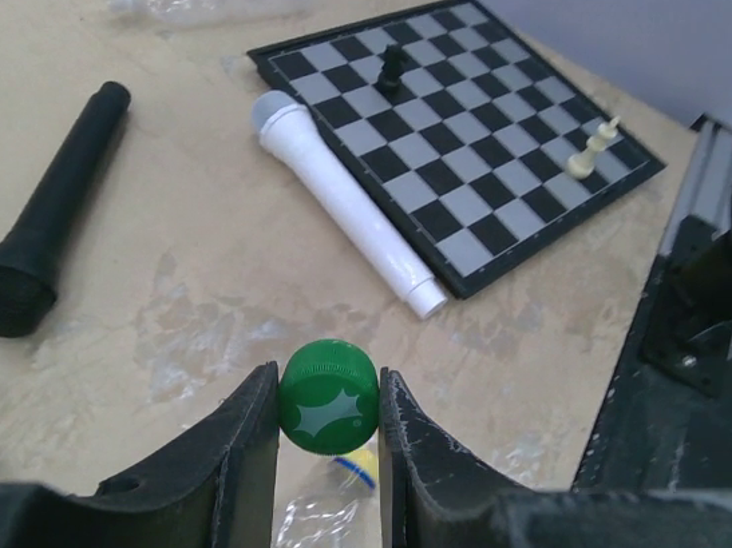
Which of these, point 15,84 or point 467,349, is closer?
point 467,349

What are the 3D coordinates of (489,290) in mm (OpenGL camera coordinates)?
(103, -14, -439)

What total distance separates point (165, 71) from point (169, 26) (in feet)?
0.23

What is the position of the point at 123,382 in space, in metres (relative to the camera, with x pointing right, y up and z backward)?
(-0.157, -0.071, -0.332)

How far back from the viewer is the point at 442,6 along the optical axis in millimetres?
627

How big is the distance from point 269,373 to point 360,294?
274 millimetres

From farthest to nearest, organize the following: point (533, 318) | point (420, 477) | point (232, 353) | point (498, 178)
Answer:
point (498, 178) → point (533, 318) → point (232, 353) → point (420, 477)

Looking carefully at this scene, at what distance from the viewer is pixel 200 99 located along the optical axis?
1.587 ft

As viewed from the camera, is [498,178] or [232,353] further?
[498,178]

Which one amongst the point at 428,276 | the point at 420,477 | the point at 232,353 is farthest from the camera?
the point at 428,276

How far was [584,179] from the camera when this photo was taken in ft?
1.68

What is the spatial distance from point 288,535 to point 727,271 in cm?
39.4

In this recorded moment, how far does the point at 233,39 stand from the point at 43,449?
16.71 inches

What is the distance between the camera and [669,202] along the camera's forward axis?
21.92 inches

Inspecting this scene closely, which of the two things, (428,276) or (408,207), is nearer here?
(428,276)

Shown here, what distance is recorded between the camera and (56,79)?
45.8 centimetres

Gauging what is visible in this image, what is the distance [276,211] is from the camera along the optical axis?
434mm

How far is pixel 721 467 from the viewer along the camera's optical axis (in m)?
0.39

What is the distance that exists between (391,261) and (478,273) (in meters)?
0.07

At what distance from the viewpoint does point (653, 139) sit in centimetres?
61.2

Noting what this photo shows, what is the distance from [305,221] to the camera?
1.427 feet

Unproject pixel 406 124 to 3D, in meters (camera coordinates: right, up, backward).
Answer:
(0.038, 0.140, -0.496)

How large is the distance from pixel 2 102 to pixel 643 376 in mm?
577
